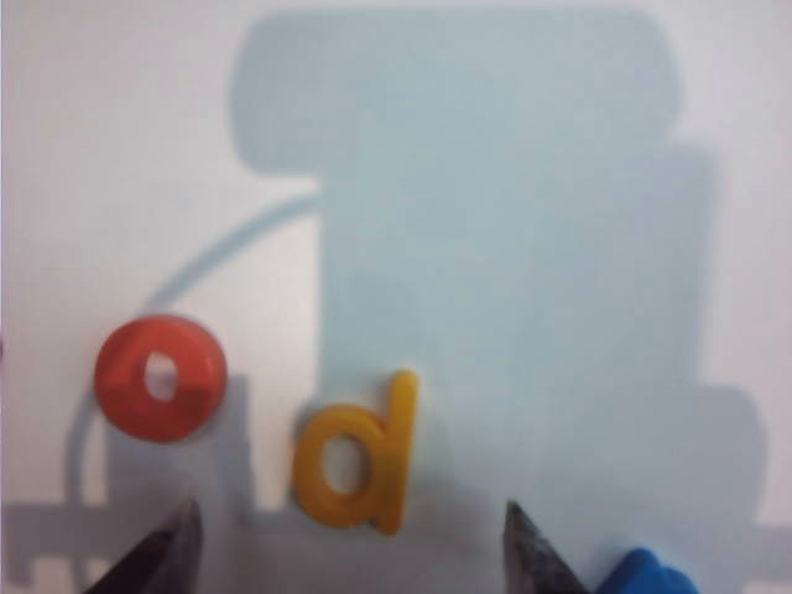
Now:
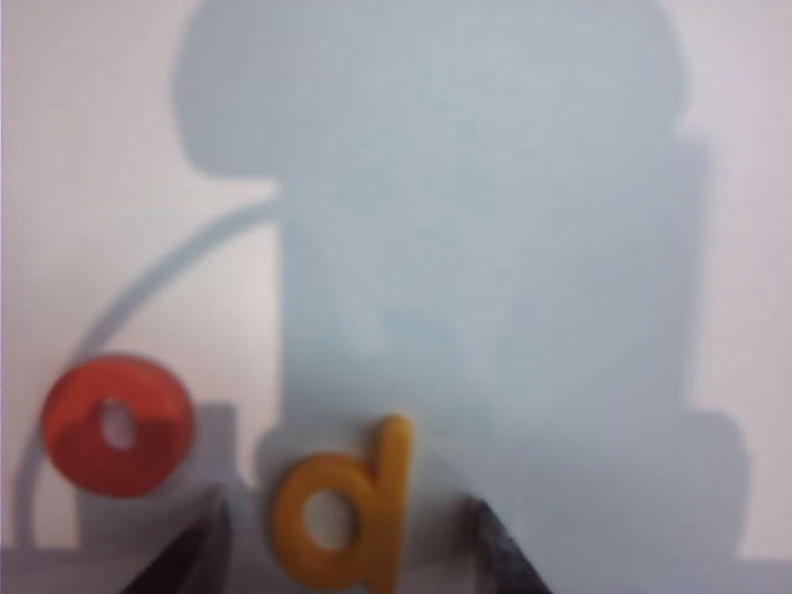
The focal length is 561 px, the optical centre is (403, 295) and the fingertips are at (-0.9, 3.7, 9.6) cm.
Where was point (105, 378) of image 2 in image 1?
[154, 333]
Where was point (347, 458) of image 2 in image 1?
[360, 408]
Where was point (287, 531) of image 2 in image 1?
[306, 473]
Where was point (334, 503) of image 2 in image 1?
[349, 446]
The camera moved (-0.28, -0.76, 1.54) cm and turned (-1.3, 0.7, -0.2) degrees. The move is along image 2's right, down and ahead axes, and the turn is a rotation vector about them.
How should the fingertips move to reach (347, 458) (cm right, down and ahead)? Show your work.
In image 1: (360, 408)
Lens distortion: small
With the camera's turn undone = (360, 408) rotated by (1.3, -0.7, 0.2) degrees = (353, 395)
Disparity in y = 395 - 458 = -63 px
Pixels from centre = 395 - 295 = 100 px
Depth = (focal length · move down - pixels from centre · move ahead) / disparity = (561 · (-0.76) - 100 · 1.54) / (-63) = (-426.36 - 154) / (-63) = -580.36 / (-63) = 9.2 cm
Right of the camera = (x - centre x) · depth / focal length = (347 - 403) · 9.2 / 561 = -0.9 cm
Down from the camera = (y - centre y) · depth / focal length = (458 - 295) · 9.2 / 561 = 2.7 cm
From the fingertips = (right, down, depth) - fingertips = (-0.9, 2.7, 9.2) - (-0.9, 3.7, 9.6) = (0.0, -1.0, -0.4) cm
If I closed now, would that point be between the fingertips? maybe
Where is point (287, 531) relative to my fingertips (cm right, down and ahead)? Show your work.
In image 1: (306, 473)
Lens distortion: small
With the camera's turn undone = (306, 473) rotated by (1.3, -0.7, 0.2) degrees = (299, 459)
Disparity in y = 459 - 531 = -72 px
Pixels from centre = 459 - 295 = 164 px
Depth = (focal length · move down - pixels from centre · move ahead) / disparity = (561 · (-0.76) - 164 · 1.54) / (-72) = (-426.36 - 252.56) / (-72) = -678.92 / (-72) = 9.4 cm
Right of the camera = (x - centre x) · depth / focal length = (287 - 403) · 9.4 / 561 = -1.9 cm
Down from the camera = (y - centre y) · depth / focal length = (531 - 295) · 9.4 / 561 = 4.0 cm
From the fingertips = (right, down, depth) - fingertips = (-1.9, 4.0, 9.4) - (-0.9, 3.7, 9.6) = (-1.0, 0.3, -0.2) cm
If I closed now, would that point be between the fingertips? yes
